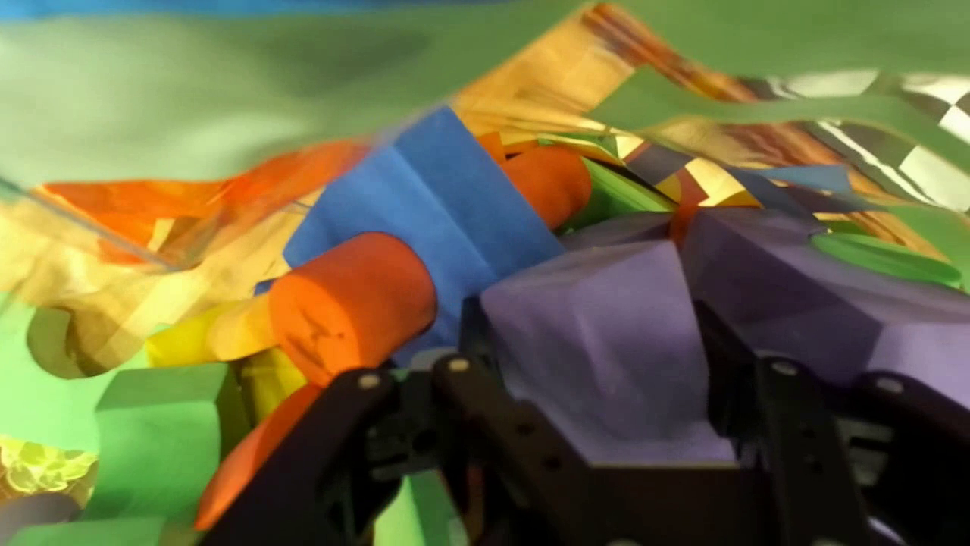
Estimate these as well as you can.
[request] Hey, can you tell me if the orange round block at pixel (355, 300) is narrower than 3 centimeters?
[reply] no
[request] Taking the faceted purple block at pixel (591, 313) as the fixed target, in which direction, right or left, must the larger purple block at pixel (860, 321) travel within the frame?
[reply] left
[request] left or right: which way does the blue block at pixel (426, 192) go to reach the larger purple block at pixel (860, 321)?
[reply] right
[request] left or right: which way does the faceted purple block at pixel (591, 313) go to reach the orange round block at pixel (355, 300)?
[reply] left
